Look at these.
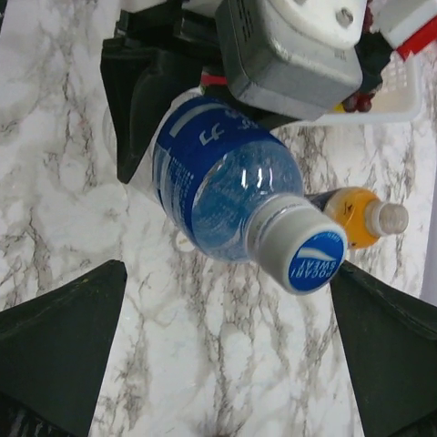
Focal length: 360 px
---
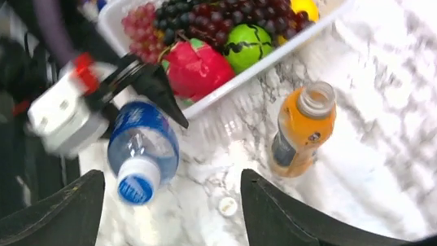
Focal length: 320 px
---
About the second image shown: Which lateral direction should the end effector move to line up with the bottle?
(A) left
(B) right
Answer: B
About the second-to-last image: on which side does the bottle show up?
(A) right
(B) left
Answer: A
